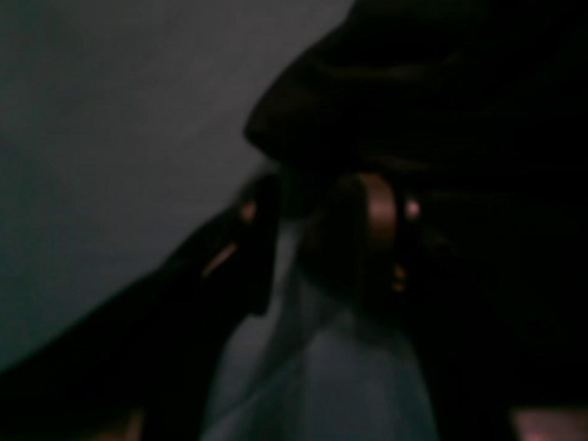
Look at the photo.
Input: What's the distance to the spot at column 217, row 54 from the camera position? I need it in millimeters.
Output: 144 millimeters
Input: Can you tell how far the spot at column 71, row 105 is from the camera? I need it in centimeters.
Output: 14.5 centimeters
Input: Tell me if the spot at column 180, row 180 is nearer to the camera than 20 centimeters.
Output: yes
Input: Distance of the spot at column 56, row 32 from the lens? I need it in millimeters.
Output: 143 millimeters
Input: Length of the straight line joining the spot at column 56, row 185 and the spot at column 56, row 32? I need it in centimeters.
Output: 6.2 centimeters
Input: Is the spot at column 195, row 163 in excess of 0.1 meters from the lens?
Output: yes
